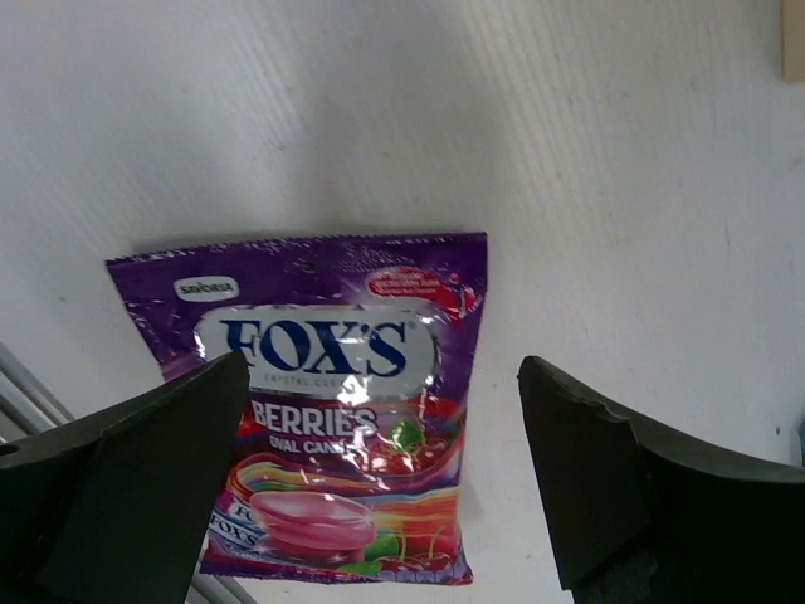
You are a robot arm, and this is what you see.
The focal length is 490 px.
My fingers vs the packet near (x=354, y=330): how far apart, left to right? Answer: From here, 1.1cm left.
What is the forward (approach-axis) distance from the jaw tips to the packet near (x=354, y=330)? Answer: Approximately 2.4cm.
